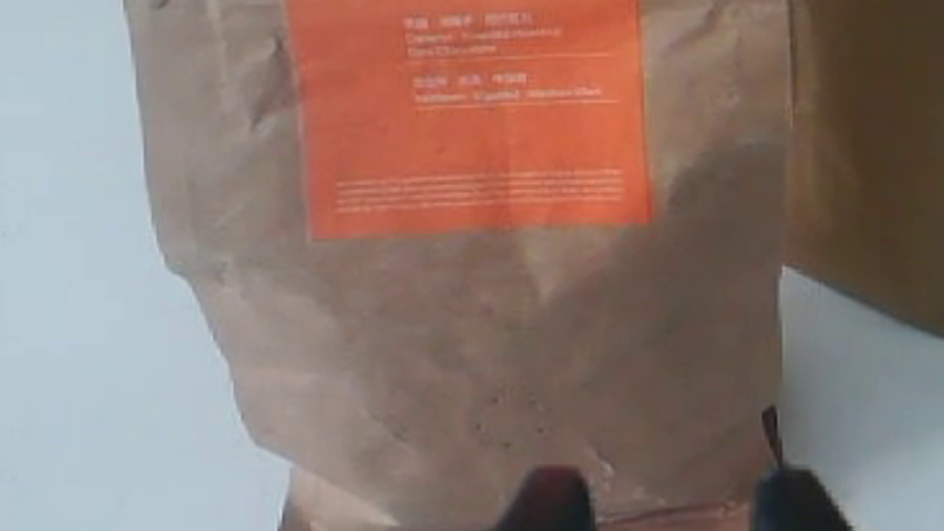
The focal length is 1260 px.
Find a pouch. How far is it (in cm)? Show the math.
Location: (457, 126)
Edge pixels: (150, 191), (785, 147)
Size in the image = sqrt((785 - 150)^2 + (191 - 147)^2) = 637 px
Physical size ≈ 12.1 cm
Depth = focal length * physical size / size in the image = 1260 * 12.1 / 637 = 23.9 cm
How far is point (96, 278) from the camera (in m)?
0.39
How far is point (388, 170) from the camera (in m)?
0.24
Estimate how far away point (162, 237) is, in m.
0.24
